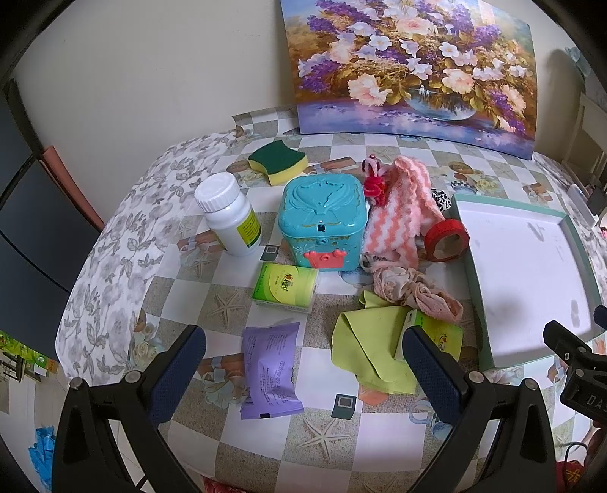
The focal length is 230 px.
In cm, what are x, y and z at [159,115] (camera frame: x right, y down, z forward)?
(-46.0, -47.0, 53.7)

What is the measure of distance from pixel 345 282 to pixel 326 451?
0.184m

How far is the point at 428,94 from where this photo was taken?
33.1 centimetres

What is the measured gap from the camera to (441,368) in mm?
69

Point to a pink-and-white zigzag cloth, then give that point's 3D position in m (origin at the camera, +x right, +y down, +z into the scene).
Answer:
[394, 212], at (0.101, -0.053, 0.237)

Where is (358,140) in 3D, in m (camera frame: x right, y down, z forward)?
(0.113, -0.241, 0.413)

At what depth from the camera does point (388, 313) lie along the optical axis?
0.675ft

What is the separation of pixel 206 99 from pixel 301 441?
2.475 ft

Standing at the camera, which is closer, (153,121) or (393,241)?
(393,241)

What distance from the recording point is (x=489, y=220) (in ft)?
0.856

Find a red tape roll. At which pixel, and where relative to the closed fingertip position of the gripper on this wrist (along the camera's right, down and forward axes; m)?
(446, 242), offset (0.163, -0.055, 0.097)

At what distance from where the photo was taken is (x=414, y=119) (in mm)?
377

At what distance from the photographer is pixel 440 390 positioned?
65 mm

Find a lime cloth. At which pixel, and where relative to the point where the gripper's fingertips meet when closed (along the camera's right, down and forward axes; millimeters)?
(368, 348), offset (59, 44, 63)

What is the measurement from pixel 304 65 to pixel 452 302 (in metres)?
0.486

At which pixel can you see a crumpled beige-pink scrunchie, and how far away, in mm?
(413, 292), 195 mm

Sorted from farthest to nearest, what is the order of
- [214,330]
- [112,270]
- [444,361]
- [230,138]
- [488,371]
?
[230,138]
[112,270]
[214,330]
[488,371]
[444,361]

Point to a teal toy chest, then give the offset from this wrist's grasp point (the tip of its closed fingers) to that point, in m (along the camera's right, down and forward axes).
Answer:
(323, 224), offset (0.018, -0.066, 0.066)

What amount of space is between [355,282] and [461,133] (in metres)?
0.426

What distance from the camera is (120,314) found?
0.939ft

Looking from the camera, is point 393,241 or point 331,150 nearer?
point 393,241

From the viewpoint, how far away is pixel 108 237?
41.3 cm

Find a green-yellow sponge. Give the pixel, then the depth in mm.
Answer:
(276,161), 367 mm
